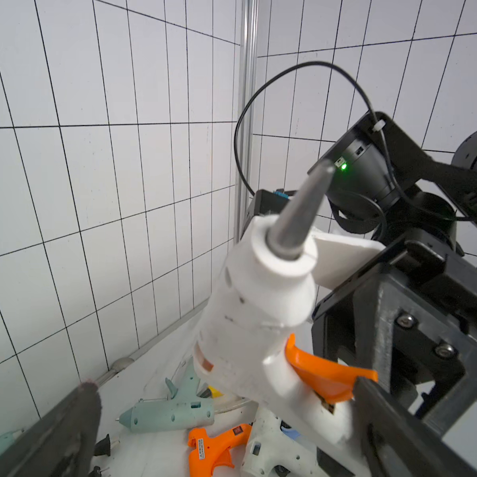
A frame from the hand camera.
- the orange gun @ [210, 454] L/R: left
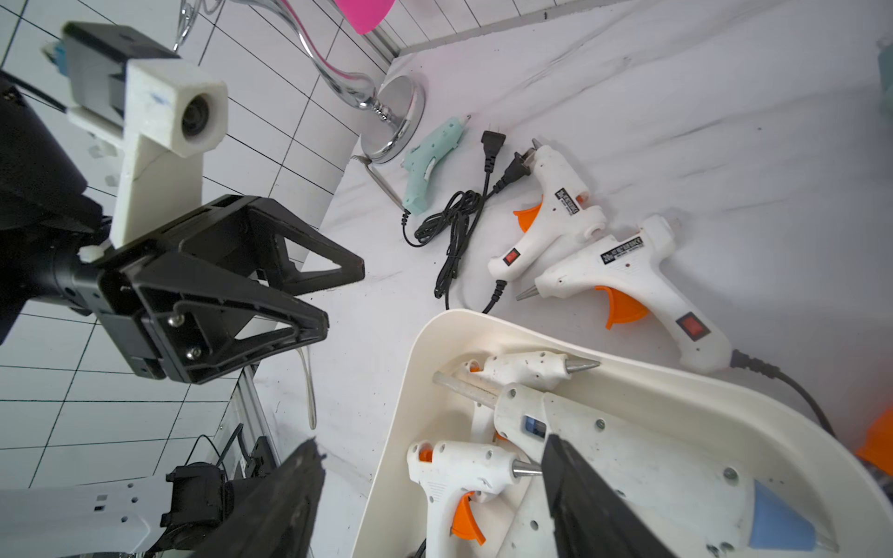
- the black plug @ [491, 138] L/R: right
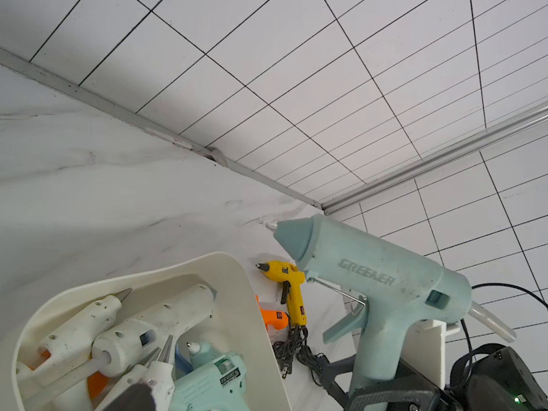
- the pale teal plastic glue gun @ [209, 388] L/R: left
